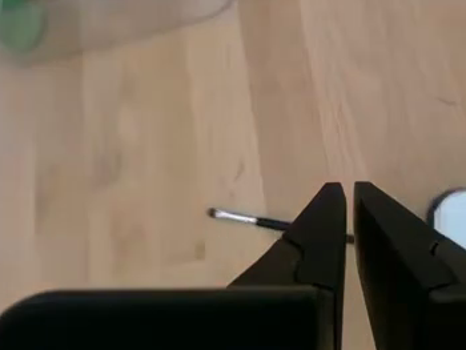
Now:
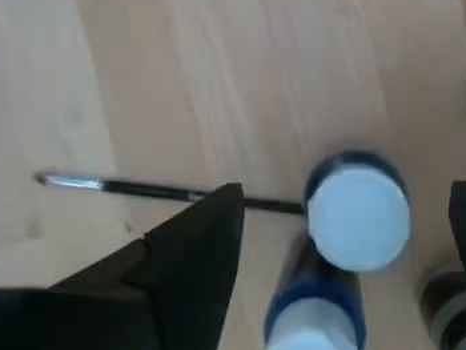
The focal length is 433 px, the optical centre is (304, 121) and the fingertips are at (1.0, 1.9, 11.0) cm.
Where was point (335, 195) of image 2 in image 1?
[453, 209]
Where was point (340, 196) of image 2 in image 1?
[457, 210]
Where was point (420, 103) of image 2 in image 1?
out of view
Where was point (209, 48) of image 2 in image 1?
[343, 125]
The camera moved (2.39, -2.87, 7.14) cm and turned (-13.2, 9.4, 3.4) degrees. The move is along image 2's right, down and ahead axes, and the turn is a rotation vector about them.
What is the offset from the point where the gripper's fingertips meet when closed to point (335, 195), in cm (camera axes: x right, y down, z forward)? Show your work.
Match in image 1: (453, 209)
Lens distortion: small
Corrected for the turn = (453, 209) rotated by (13.2, -9.4, -3.4) degrees = (377, 100)
Parallax in y = 100 - 195 = -95 px
Pixels from centre = 100 - 121 = -21 px
Depth = (focal length * move down - pixels from centre * move ahead) / parallax = (433 * (-2.87) - (-21) * 7.14) / (-95) = (-1242.71 - (-149.94)) / (-95) = -1092.77 / (-95) = 11.5 cm
Right of the camera = (x - centre x) * depth / focal length = (335 - 304) * 11.5 / 433 = 0.8 cm
Down from the camera = (y - centre y) * depth / focal length = (195 - 121) * 11.5 / 433 = 2.0 cm
From the fingertips = (right, down, depth) - fingertips = (0.8, 2.0, 11.5) - (1.0, 1.9, 11.0) = (-0.2, 0.1, 0.5) cm
Between the fingers? yes
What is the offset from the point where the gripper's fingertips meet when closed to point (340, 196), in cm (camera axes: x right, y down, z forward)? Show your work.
Match in image 1: (457, 210)
Lens distortion: small
Corrected for the turn = (457, 210) rotated by (13.2, -9.4, -3.4) degrees = (380, 101)
Parallax in y = 101 - 196 = -95 px
Pixels from centre = 101 - 121 = -20 px
Depth = (focal length * move down - pixels from centre * move ahead) / parallax = (433 * (-2.87) - (-20) * 7.14) / (-95) = (-1242.71 - (-142.8)) / (-95) = -1099.91 / (-95) = 11.6 cm
Right of the camera = (x - centre x) * depth / focal length = (340 - 304) * 11.6 / 433 = 1.0 cm
Down from the camera = (y - centre y) * depth / focal length = (196 - 121) * 11.6 / 433 = 2.0 cm
From the fingertips = (right, down, depth) - fingertips = (1.0, 2.0, 11.6) - (1.0, 1.9, 11.0) = (0.0, 0.1, 0.6) cm
Between the fingers? maybe
